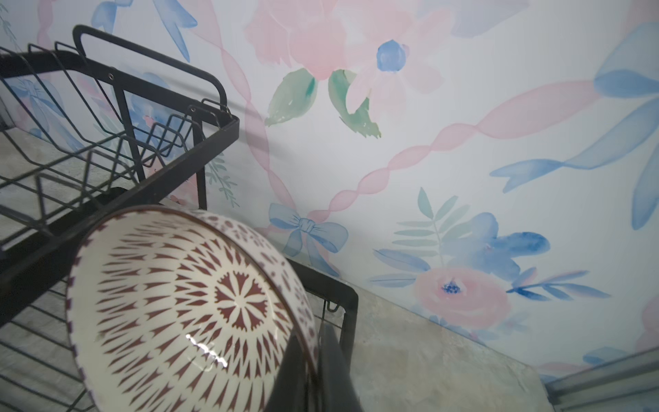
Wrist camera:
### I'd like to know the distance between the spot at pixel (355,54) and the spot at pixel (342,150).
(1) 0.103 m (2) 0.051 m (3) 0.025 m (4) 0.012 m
(1)

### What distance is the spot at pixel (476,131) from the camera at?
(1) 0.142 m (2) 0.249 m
(2)

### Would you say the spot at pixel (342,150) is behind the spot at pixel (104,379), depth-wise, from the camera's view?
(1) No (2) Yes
(2)

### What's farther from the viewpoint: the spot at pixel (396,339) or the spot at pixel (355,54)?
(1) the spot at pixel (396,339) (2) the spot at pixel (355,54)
(1)

